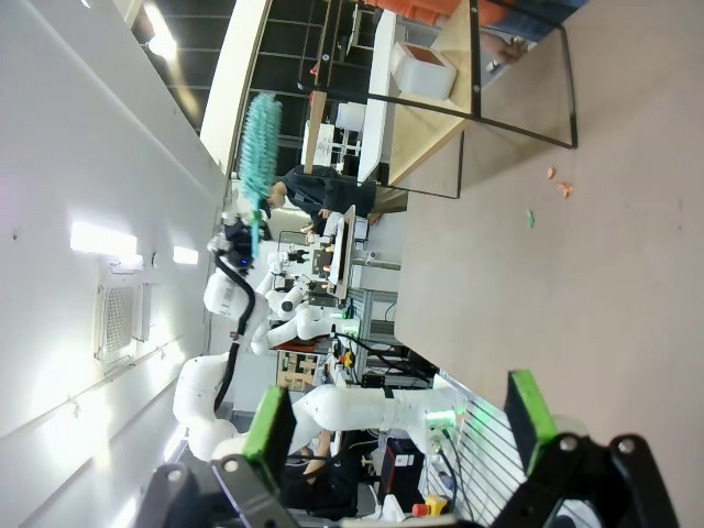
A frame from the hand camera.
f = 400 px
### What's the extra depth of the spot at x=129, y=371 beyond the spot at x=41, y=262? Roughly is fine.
128 cm

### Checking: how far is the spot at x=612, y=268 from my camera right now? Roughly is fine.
37 cm

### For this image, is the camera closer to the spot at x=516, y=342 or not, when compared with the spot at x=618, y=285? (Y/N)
N

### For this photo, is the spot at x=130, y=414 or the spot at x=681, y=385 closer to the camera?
The spot at x=681, y=385

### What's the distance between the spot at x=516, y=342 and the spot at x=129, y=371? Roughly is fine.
336 cm

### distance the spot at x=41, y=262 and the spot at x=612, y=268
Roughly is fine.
242 cm

